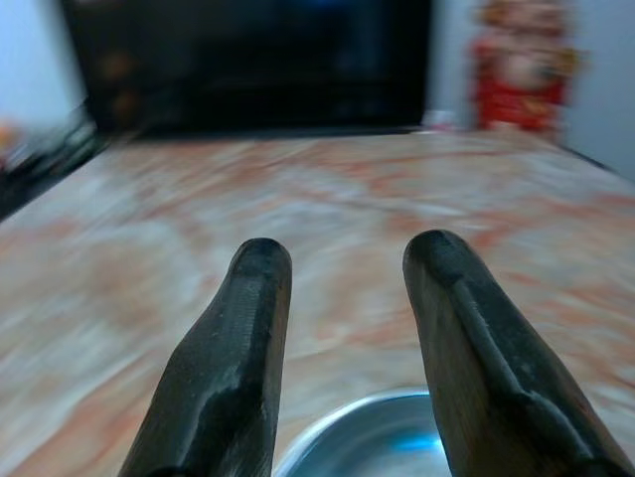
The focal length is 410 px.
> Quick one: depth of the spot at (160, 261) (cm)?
42.5 cm
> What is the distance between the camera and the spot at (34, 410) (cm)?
26.8 cm
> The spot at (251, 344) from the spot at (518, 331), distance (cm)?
4.2 cm
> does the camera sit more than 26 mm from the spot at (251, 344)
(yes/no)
yes
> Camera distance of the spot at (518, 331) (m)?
0.064 m
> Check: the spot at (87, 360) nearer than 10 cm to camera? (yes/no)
no
